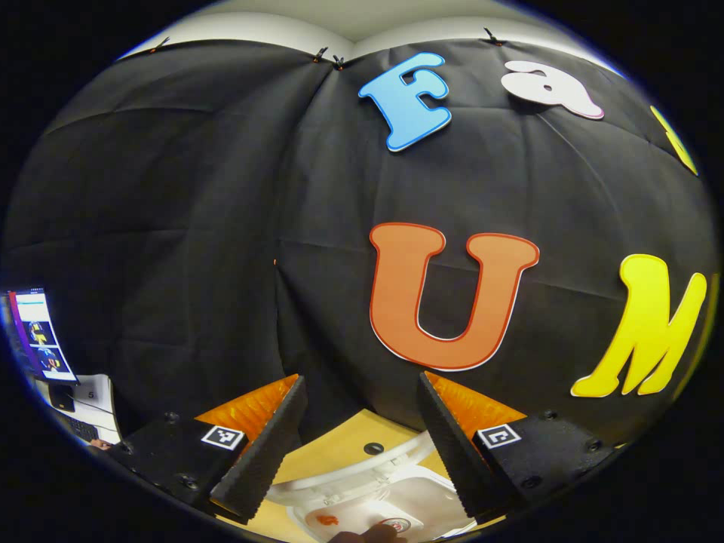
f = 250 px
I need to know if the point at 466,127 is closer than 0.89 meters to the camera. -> yep
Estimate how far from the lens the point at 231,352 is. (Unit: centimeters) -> around 55.9 centimeters
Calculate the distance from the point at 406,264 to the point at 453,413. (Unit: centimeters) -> around 36.1 centimeters
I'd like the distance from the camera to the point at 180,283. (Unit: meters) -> around 0.456 meters
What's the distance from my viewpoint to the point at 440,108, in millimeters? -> around 384 millimeters
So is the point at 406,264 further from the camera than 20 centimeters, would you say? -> yep
